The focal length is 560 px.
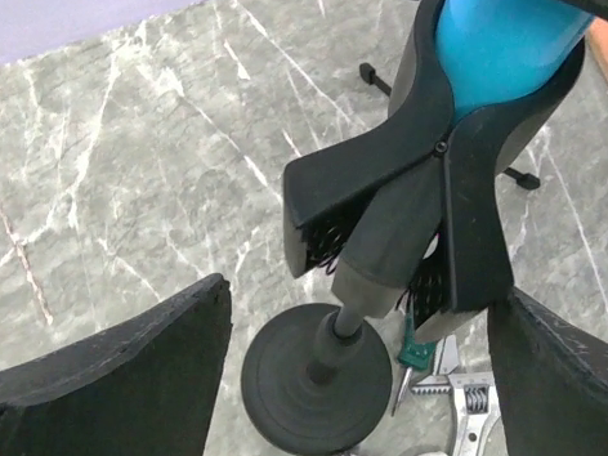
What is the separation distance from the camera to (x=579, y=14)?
105 millimetres

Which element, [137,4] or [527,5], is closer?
[527,5]

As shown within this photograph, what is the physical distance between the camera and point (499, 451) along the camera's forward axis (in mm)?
407

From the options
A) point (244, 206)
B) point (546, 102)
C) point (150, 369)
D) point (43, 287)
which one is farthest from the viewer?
point (244, 206)

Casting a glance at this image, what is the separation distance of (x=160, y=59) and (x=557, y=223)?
38.8cm

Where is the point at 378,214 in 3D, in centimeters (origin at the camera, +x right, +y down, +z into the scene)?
(1.6, -0.3, 11.6)

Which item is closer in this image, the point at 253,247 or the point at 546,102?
the point at 546,102

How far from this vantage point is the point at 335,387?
40.2 centimetres

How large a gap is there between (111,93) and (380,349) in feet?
1.022

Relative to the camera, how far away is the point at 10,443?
0.218ft

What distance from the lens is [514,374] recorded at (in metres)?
0.114

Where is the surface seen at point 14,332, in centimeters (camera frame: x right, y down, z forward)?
(-19.8, 7.3, 41.6)

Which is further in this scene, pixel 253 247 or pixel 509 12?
pixel 253 247

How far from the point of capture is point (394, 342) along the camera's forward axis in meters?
0.432

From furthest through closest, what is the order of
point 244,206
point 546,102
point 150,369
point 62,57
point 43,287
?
point 62,57
point 244,206
point 43,287
point 546,102
point 150,369

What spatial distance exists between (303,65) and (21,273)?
0.291 meters

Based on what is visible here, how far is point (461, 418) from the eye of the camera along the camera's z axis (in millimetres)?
403

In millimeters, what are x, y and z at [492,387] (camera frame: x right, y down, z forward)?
(145, 122, 410)

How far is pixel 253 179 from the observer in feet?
1.564

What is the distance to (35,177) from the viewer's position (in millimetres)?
461

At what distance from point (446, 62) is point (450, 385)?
1.097 feet

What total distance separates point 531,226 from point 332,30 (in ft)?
0.884

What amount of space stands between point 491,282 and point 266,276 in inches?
13.42
